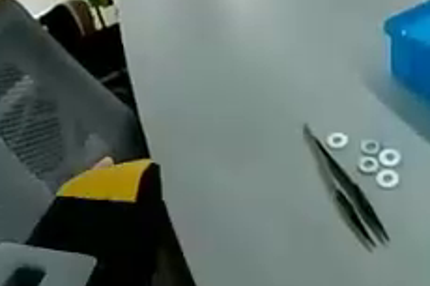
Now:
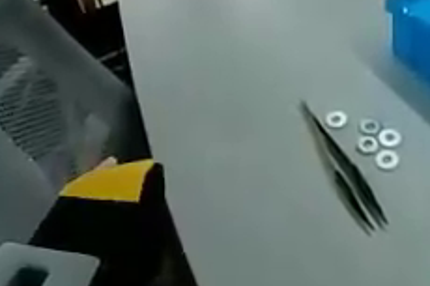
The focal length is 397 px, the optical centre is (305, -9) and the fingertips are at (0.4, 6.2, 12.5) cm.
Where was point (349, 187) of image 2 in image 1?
[350, 205]
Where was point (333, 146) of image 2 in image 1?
[335, 167]
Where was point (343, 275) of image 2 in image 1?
out of view
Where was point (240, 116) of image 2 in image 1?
[242, 137]
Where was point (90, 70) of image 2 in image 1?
[91, 90]
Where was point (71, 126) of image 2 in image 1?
[73, 145]
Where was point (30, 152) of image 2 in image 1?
[33, 168]
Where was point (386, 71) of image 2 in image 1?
[385, 93]
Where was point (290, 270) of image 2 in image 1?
[294, 285]
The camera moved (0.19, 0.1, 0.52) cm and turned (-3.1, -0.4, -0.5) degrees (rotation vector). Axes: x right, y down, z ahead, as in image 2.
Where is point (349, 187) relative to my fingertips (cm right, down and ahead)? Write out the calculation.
Same point in image 1: (350, 205)
Lens distortion: too large to triangulate
Depth by eye ≈ 23.2 cm
Right of the camera ≈ 2.8 cm
Down from the camera ≈ 12.6 cm
Offset = (right, down, depth) - fingertips = (2.8, 12.6, 23.2) - (0.4, 6.2, 12.5) = (2.4, 6.4, 10.7) cm
Between the fingers? no
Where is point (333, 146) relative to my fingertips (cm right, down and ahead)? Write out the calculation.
Same point in image 1: (335, 167)
Lens distortion: too large to triangulate
Depth by eye ≈ 26.4 cm
Right of the camera ≈ 2.0 cm
Down from the camera ≈ 11.0 cm
Offset = (right, down, depth) - fingertips = (2.0, 11.0, 26.4) - (0.4, 6.2, 12.5) = (1.6, 4.8, 13.9) cm
Between the fingers? no
